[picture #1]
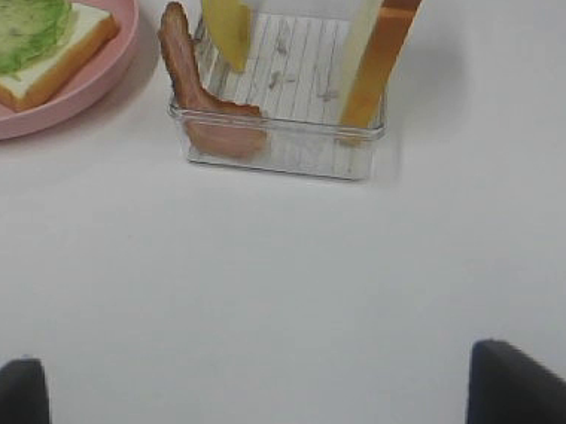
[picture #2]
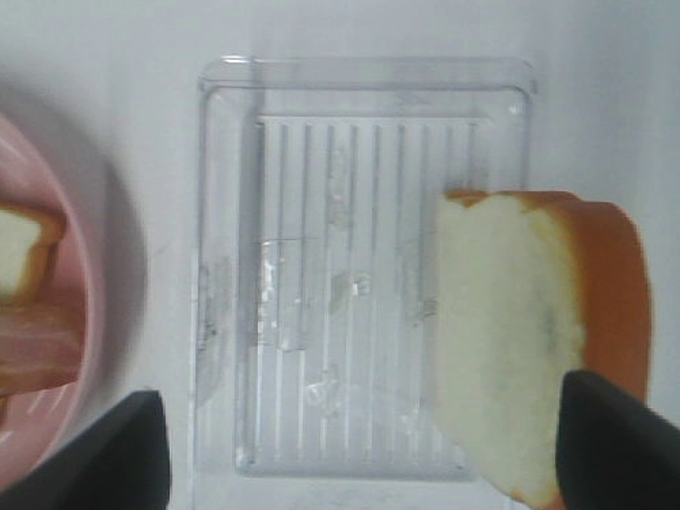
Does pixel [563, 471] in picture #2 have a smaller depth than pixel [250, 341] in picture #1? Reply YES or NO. YES
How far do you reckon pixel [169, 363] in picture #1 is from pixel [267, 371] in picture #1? 2.1 inches
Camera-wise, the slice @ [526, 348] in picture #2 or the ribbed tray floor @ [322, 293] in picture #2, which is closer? The slice
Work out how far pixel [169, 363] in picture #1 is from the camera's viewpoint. 15.4 inches
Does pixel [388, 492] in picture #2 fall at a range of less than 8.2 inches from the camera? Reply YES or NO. NO
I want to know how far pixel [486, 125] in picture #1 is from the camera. 20.3 inches
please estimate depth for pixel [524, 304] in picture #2 8.5 inches
